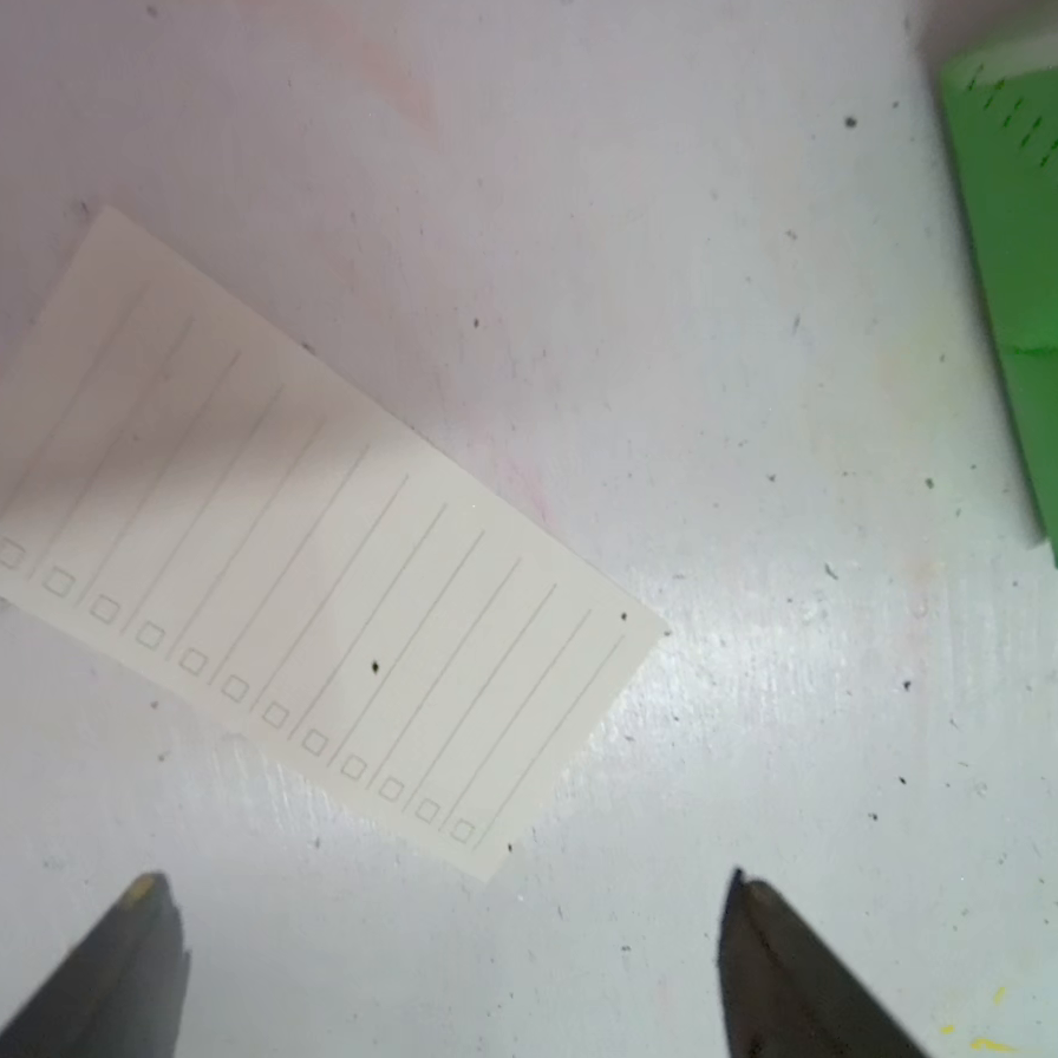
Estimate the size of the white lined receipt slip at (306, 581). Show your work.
Physical size ≈ 13.7 cm
Endpoints: (8, 372), (564, 761)
Size in the image = √((564 - 8)² + (761 - 372)²) = 679 px
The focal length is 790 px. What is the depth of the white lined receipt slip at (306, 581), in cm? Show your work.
Depth = focal length · physical size / size in the image = 790 · 13.7 / 679 = 15.9 cm
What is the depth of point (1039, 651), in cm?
19.4
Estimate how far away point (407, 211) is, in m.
0.151
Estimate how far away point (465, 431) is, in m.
0.161
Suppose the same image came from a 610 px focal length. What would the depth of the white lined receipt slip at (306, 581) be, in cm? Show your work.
Depth = focal length · physical size / size in the image = 610 · 13.7 / 679 = 12.3 cm
